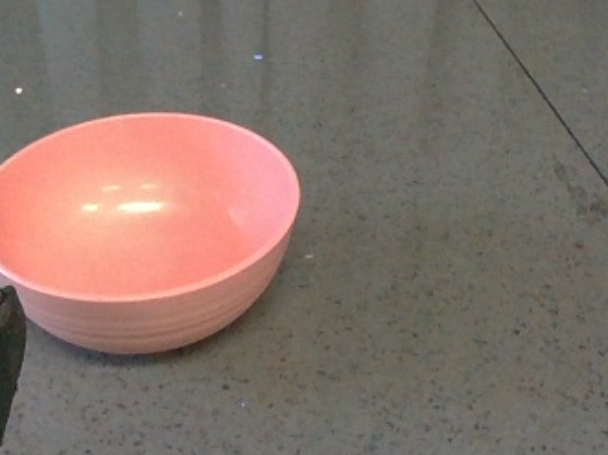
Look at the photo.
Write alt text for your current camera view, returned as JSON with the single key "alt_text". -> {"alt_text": "An empty pink bowl on a speckled grey surface"}
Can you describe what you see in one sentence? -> An empty, glossy pink bowl sits on the left of a speckled grey surface, with part of a dark object showing at the left edge.
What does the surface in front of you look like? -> It is a smooth, slightly shiny grey surface with dark speckles and a thin dark seam.
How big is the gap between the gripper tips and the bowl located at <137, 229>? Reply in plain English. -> Close to 10.6 inches.
